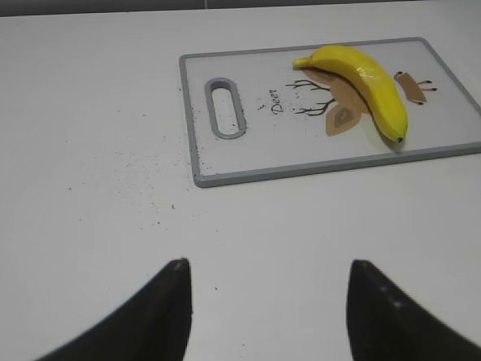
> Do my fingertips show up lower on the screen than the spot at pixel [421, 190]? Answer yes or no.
Yes.
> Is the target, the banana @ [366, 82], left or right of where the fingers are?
From what I can see, right.
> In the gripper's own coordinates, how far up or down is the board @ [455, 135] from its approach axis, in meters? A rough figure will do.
Go 0.04 m down.
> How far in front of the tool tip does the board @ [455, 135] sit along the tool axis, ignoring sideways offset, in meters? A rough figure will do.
The board @ [455, 135]: 0.35 m.
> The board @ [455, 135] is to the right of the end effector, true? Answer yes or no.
Yes.
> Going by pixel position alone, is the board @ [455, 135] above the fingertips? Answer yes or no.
Yes.
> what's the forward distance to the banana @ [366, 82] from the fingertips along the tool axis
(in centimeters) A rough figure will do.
38 cm more.
